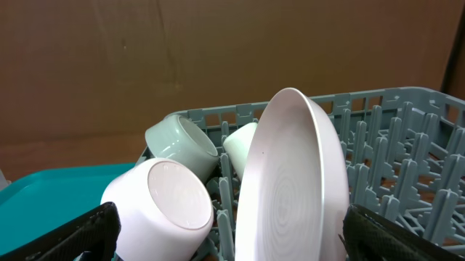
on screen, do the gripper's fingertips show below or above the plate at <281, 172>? below
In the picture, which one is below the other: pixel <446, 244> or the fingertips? pixel <446, 244>
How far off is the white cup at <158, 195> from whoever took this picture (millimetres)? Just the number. 215
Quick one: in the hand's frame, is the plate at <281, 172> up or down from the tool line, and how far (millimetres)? 62 down
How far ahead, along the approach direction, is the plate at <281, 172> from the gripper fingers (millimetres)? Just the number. 119
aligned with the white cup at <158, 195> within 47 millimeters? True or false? false
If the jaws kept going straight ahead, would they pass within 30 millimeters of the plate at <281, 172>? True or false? false
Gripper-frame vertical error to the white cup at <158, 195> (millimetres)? 73 down
